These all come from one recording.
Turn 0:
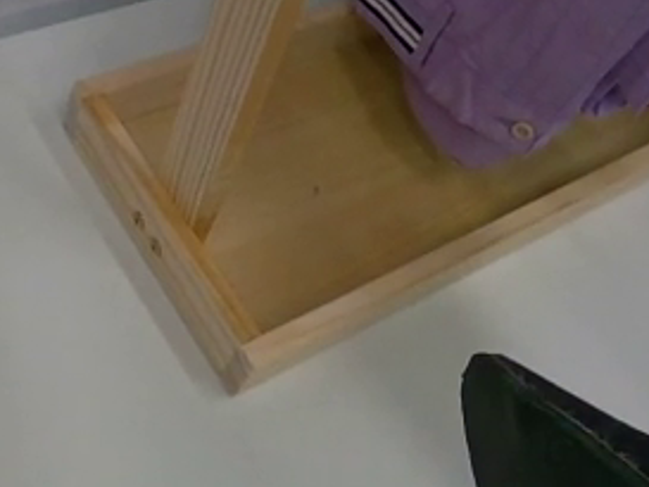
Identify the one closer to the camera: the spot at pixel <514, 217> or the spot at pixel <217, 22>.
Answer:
the spot at pixel <217, 22>
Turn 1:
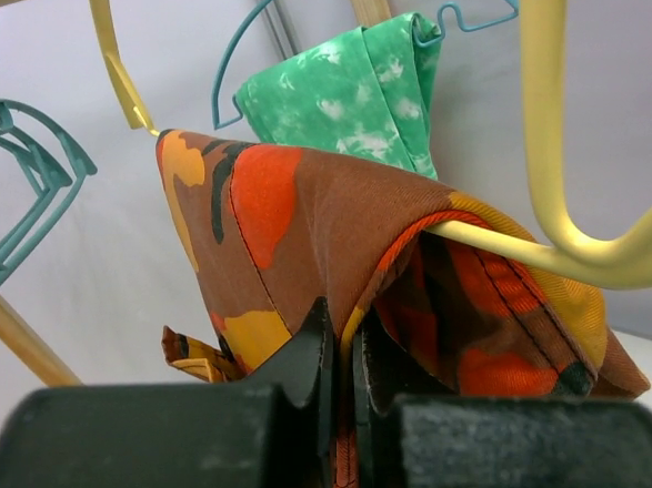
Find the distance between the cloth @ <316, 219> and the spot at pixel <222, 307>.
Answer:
about 11 cm
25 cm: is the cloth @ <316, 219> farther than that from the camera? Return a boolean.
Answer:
false
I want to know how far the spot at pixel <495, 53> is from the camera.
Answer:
about 49 cm
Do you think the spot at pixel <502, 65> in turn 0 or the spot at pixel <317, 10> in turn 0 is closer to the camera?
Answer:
the spot at pixel <502, 65> in turn 0
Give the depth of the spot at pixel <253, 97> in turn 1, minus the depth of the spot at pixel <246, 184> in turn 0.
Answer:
-15 cm
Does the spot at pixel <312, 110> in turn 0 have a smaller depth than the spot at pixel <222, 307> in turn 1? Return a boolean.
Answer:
false
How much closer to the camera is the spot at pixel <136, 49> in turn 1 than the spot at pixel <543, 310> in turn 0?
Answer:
13 cm
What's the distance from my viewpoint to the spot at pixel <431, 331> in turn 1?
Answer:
about 13 cm
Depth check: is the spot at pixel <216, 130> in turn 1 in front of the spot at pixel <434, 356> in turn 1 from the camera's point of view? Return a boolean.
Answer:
false
